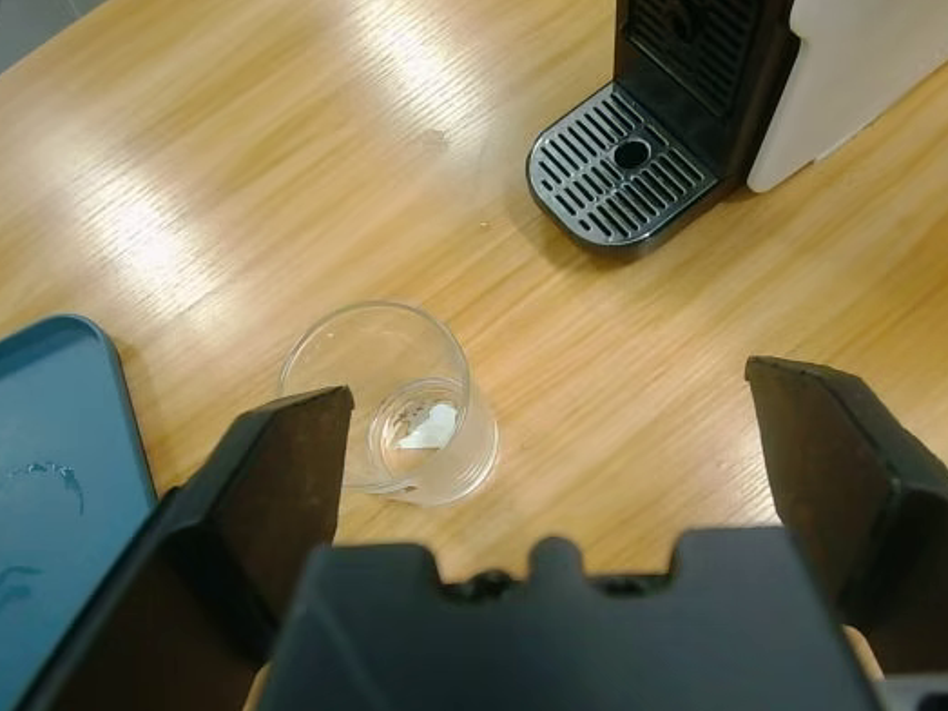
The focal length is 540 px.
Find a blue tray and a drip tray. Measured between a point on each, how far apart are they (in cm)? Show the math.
Blue tray: pixel (57, 492), depth ≈ 27.8 cm
Drip tray: pixel (617, 182), depth ≈ 27.2 cm
Offset in the image plane ≈ 33.2 cm
Depth offset = 27.8 - 27.2 = 0.6 cm
Distance = √(offset in the image plane² + depth offset²) = √(33.2² + 0.6²) = 33.2 cm
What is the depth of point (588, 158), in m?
0.277
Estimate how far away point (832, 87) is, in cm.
23.5
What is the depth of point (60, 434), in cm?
28.5
